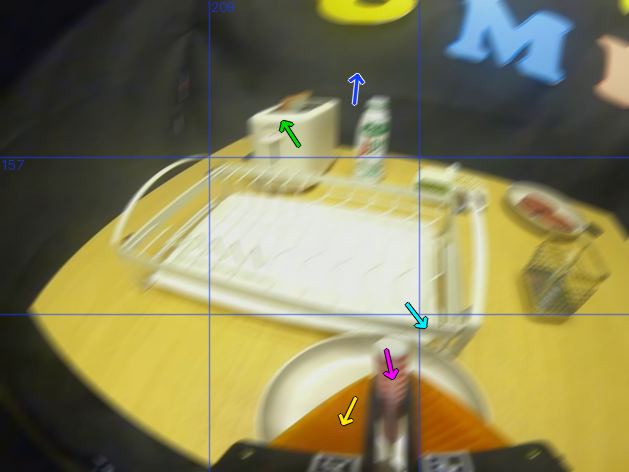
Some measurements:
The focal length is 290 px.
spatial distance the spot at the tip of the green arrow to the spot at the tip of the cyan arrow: 42.4 centimetres
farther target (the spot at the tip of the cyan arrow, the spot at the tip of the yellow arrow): the spot at the tip of the cyan arrow
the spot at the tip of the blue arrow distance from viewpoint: 73.6 centimetres
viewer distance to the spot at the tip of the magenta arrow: 9.7 centimetres
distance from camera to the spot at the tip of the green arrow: 47.1 centimetres
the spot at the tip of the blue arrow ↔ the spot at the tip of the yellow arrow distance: 89.7 centimetres
